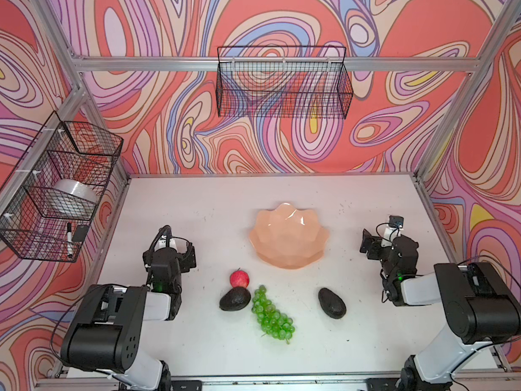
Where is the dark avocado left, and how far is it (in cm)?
(235, 298), 85.4 cm
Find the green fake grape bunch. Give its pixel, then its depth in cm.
(279, 325), 82.2 cm
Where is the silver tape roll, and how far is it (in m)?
(87, 193), 0.753 m
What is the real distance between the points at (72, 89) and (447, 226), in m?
1.330
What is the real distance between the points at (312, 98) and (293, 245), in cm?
49.7
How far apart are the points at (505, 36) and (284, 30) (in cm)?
60.8
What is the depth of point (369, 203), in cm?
115.3
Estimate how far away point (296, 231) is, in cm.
105.3
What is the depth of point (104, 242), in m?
1.087
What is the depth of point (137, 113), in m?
1.060
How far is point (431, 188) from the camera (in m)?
1.226
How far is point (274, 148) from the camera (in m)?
1.193
